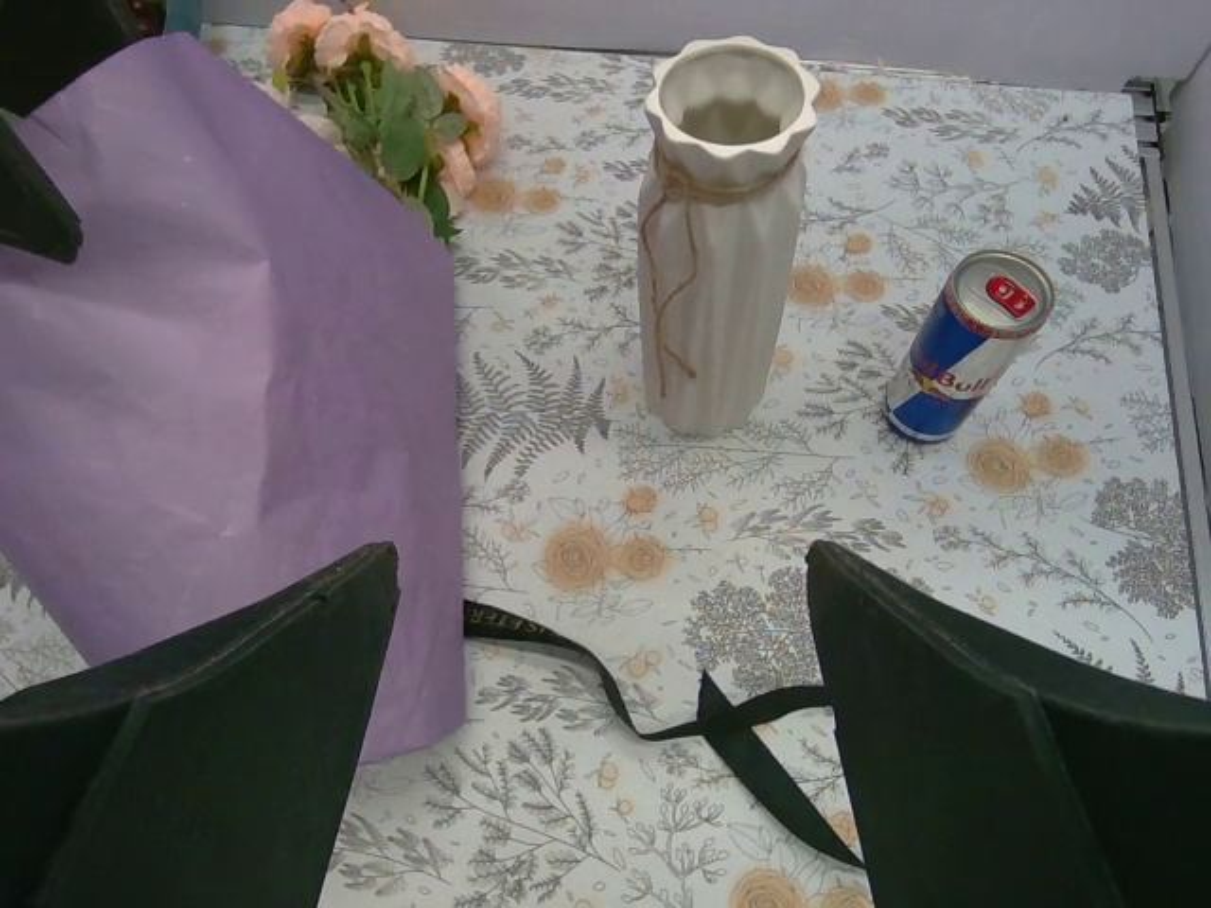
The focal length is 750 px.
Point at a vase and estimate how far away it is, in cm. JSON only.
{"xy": [729, 112], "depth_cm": 33.3}
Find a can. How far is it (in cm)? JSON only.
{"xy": [990, 311], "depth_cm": 37.3}
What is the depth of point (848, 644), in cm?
12.2
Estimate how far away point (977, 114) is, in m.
0.61
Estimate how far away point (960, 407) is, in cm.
43.8
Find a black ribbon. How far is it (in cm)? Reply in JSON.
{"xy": [725, 723], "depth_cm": 42.3}
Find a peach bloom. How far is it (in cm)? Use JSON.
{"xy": [477, 99], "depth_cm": 55.4}
